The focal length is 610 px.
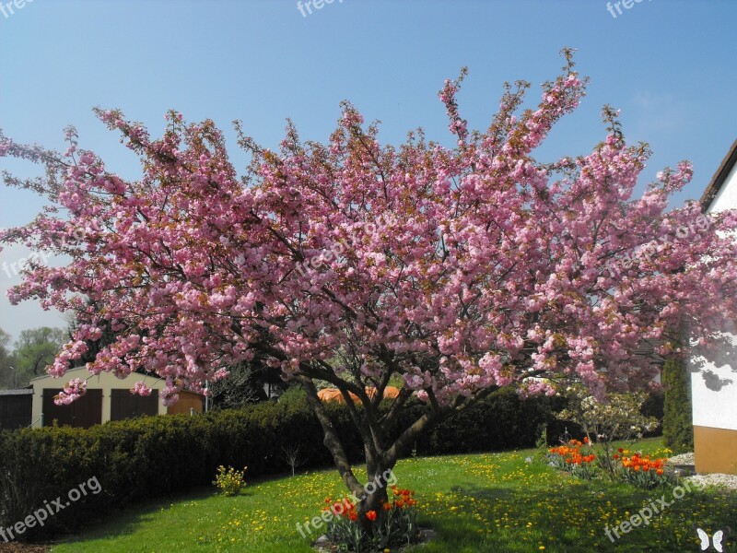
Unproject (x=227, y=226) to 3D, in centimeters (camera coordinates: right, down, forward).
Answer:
(-111, -39, 479)

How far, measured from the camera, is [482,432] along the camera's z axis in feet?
55.7

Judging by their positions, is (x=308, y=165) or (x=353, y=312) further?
(x=308, y=165)

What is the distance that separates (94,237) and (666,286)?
4.75 m

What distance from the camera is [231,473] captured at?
1139cm

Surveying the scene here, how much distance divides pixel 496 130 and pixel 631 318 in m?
2.47

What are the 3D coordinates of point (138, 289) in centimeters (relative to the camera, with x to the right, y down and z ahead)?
(-212, 12, 564)

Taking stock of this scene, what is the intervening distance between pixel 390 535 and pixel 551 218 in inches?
141

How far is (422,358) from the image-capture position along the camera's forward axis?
5812mm

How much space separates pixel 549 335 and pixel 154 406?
20.4 metres

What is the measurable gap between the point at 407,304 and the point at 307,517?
4.38 meters

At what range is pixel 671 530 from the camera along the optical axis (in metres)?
6.54

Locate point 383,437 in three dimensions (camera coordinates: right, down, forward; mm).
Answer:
(169, 1785, 6793)

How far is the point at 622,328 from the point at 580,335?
1.03 ft

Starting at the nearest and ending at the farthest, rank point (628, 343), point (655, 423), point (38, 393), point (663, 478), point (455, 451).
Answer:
point (628, 343)
point (663, 478)
point (655, 423)
point (455, 451)
point (38, 393)

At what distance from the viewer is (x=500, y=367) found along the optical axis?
4621 millimetres

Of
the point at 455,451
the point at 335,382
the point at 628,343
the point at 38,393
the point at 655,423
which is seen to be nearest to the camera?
the point at 628,343

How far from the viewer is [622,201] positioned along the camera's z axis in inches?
202

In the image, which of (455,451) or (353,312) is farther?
(455,451)

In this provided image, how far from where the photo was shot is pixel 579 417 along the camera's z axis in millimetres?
11422

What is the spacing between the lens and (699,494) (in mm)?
8555

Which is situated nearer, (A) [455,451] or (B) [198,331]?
(B) [198,331]

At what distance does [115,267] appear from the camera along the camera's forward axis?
5.34 meters
